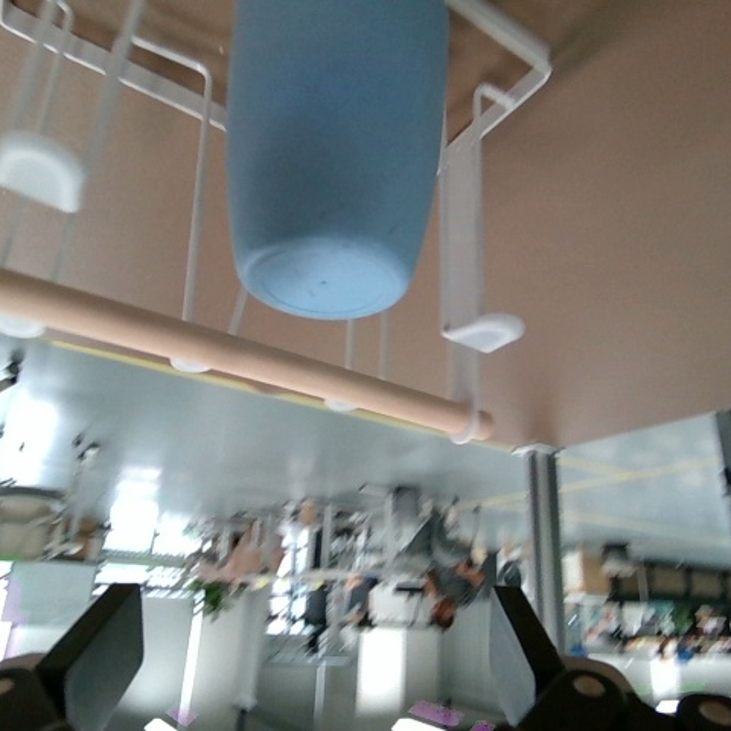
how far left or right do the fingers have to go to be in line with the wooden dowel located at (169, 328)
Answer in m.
Left by 0.052 metres
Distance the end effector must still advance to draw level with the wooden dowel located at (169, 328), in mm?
Roughly 38 millimetres
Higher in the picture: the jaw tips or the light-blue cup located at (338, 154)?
The light-blue cup located at (338, 154)
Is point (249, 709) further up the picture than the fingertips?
No
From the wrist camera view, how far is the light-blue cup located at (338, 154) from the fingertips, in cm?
Roughly 12.9 centimetres
